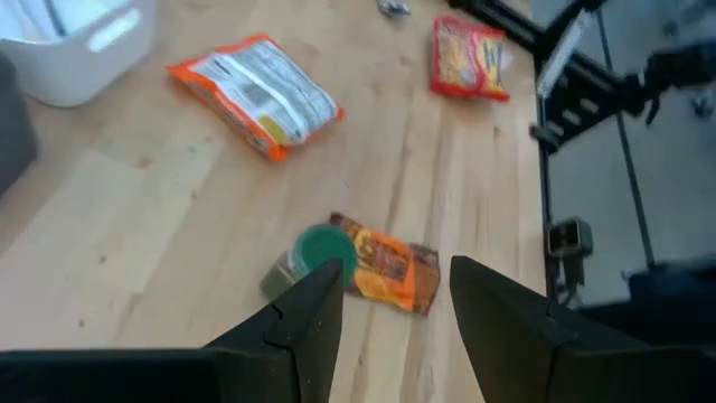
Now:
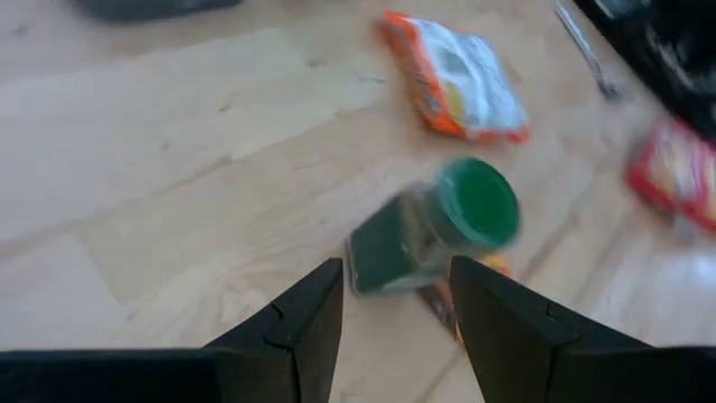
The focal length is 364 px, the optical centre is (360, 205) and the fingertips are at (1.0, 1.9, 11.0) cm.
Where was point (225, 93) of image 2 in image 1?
[94, 246]
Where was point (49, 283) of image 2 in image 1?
out of view
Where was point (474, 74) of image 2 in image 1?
[278, 95]
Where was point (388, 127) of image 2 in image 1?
[238, 175]
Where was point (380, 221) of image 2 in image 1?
[274, 278]
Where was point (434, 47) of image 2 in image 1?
[233, 89]
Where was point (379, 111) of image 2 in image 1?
[223, 166]
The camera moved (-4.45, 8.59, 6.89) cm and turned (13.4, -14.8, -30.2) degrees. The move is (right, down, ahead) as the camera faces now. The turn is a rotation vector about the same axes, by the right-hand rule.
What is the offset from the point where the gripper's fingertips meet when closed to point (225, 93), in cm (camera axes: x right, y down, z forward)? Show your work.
In image 1: (94, 246)
Lens distortion: small
With the camera's turn undone = (94, 246) rotated by (-13.4, 14.8, 30.2) degrees = (205, 218)
Shift in y = 218 − 93 = 125 px
Pixels from centre = 218 − 205 = 13 px
Depth = (focal length × move down − pixels from centre × move ahead) ÷ shift = (364 × 8.59 − 13 × 6.89) ÷ 125 = (3126.76 − 89.57) ÷ 125 = 3037.19 ÷ 125 = 24.3 cm
Right of the camera = (x − centre x) × depth ÷ focal length = (225 − 360) × 24.3 ÷ 364 = -9.0 cm
Down from the camera = (y − centre y) × depth ÷ focal length = (93 − 205) × 24.3 ÷ 364 = -7.5 cm
From the fingertips = (right, down, depth) − fingertips = (-9.0, -7.5, 24.3) − (1.0, 1.9, 11.0) = (-10.0, -9.4, 13.3) cm
Is that point where the fingertips would close? no
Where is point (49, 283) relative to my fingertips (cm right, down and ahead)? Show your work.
In image 1: out of view, so can't triangulate
Estimated depth ≈ 17.0 cm
Right of the camera ≈ -14.8 cm
Down from the camera ≈ 3.7 cm
From the fingertips = (right, down, depth) − fingertips = (-14.8, 3.7, 17.0) − (1.0, 1.9, 11.0) = (-15.8, 1.8, 6.0) cm
Is that point where the fingertips would close? no
